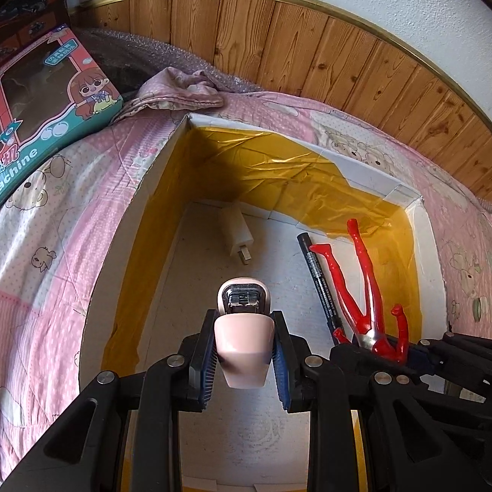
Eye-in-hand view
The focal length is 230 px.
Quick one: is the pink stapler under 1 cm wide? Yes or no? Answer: no
